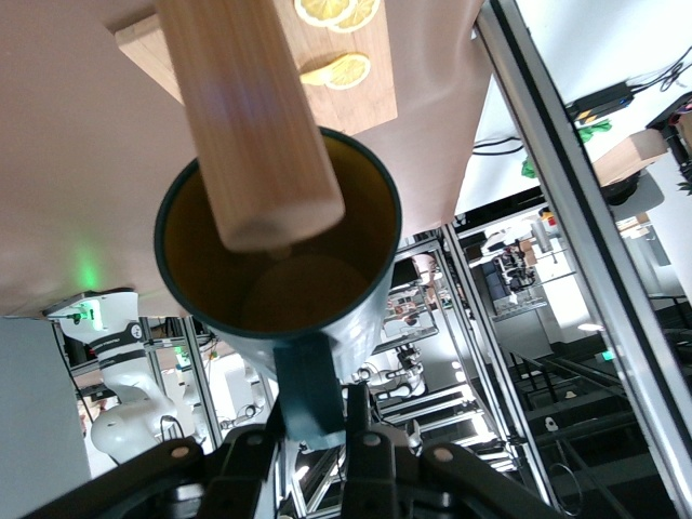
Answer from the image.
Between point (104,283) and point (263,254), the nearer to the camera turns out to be point (263,254).
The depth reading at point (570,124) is 44.8 centimetres.
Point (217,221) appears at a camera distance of 7.9 centimetres.
